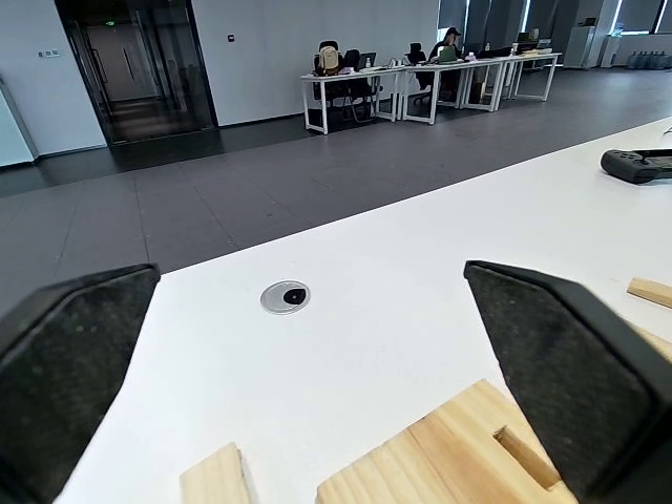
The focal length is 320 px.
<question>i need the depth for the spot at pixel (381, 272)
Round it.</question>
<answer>Roughly 41 centimetres</answer>
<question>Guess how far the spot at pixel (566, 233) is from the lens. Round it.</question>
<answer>Roughly 46 centimetres</answer>
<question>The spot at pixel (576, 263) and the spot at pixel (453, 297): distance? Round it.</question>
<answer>Roughly 18 centimetres</answer>
